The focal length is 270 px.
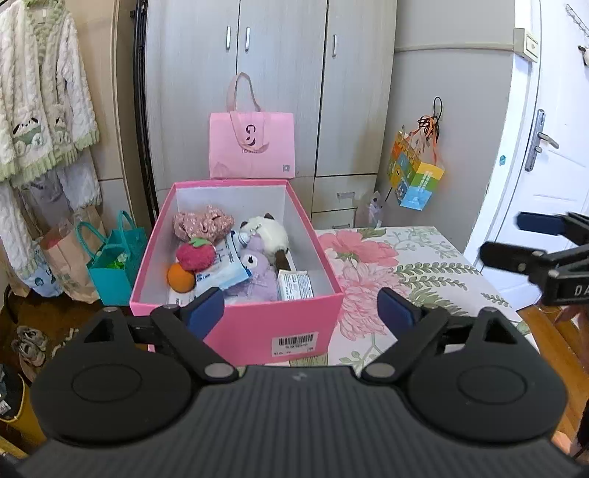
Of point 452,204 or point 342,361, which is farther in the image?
point 452,204

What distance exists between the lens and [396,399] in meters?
0.048

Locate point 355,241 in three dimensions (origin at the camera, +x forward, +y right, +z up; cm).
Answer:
(53.3, 11.4, -2.9)

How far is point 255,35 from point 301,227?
0.862 meters

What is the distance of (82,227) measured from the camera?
85.1 centimetres

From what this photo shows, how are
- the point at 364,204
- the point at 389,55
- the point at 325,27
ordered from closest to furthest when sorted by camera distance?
the point at 325,27
the point at 389,55
the point at 364,204

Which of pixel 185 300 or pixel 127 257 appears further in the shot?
pixel 127 257

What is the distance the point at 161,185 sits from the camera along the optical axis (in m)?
1.029

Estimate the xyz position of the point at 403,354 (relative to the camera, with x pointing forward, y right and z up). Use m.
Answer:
(0.066, 0.029, -0.035)

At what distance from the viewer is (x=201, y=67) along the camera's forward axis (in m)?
0.848

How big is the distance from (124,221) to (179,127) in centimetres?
47.7

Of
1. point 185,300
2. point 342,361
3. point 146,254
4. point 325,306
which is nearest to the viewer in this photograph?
point 325,306

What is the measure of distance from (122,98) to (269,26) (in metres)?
0.686

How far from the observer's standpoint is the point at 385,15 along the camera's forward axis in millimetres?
910

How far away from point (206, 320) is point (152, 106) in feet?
3.367

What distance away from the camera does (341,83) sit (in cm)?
104.3

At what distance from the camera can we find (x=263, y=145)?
0.964m

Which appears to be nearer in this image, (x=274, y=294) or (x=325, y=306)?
(x=325, y=306)

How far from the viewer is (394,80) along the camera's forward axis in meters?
1.120

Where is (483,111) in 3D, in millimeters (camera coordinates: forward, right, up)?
(661, 583, 362)

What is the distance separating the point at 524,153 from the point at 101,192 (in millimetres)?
1704

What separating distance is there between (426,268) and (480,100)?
620 millimetres

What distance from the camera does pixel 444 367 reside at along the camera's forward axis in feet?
0.183
